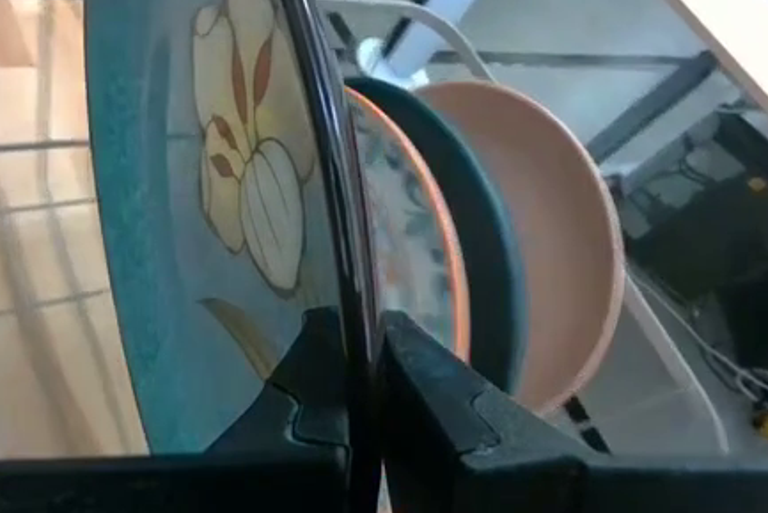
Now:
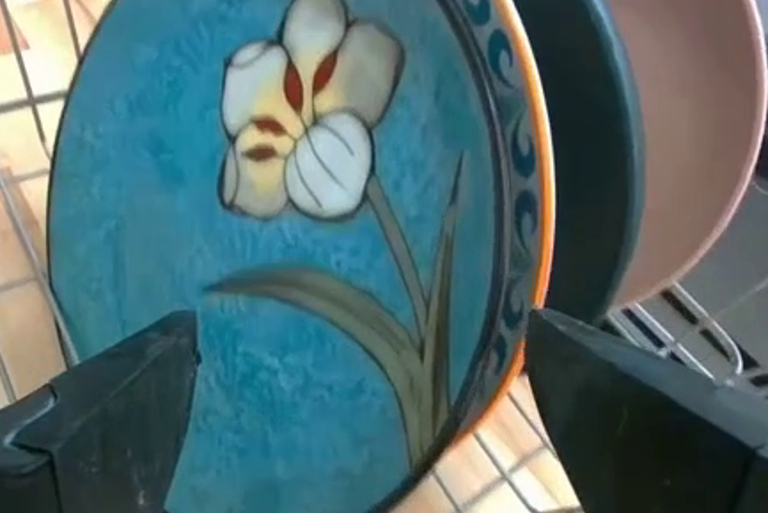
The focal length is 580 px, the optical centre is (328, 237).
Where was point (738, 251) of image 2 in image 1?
hidden
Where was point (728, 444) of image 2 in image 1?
on the gripper
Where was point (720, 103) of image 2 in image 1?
[583, 314]
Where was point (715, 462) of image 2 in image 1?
on the gripper
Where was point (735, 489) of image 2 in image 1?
on the gripper
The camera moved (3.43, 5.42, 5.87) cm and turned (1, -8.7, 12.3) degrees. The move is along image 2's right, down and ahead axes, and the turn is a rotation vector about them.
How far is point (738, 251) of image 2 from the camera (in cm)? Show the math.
Same point in image 1: hidden, so can't triangulate
Estimated depth ≈ 164.4 cm
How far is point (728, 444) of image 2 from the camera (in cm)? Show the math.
Same point in image 1: it moves with the camera, so can't triangulate
Estimated depth ≈ 6.1 cm
